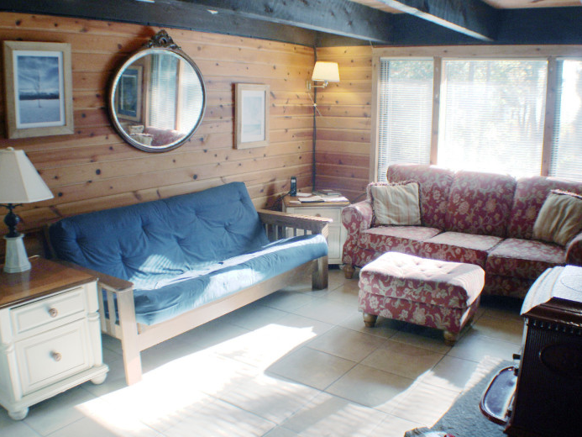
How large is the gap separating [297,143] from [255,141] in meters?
0.70

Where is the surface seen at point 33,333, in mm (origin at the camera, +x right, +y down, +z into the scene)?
(-1220, 542, 2677)

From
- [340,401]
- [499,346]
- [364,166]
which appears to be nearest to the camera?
[340,401]

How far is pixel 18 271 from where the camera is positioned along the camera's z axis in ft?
9.54

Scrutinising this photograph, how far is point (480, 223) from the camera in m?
4.62

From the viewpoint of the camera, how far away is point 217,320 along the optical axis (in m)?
3.84

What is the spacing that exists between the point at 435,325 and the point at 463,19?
6.74 feet

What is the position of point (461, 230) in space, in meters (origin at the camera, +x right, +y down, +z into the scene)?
(1.42, 0.10, 4.72)

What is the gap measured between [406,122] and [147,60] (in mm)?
2503

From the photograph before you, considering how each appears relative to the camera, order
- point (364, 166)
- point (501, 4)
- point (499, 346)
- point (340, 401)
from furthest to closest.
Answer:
point (364, 166) > point (501, 4) > point (499, 346) > point (340, 401)

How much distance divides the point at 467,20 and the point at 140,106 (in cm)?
231

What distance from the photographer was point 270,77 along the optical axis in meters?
4.91

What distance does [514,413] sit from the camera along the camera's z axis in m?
1.89

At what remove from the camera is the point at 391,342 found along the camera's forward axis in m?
3.50

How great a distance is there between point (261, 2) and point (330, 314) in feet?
6.83

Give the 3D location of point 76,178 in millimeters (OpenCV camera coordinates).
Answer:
(-1317, -245, 3480)

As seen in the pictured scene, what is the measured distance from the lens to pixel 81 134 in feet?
11.4

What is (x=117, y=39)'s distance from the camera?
3.58 m

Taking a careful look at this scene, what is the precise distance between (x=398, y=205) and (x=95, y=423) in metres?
3.03

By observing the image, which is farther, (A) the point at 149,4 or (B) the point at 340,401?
(A) the point at 149,4

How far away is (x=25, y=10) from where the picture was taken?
10.0 ft

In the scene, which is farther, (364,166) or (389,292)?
(364,166)
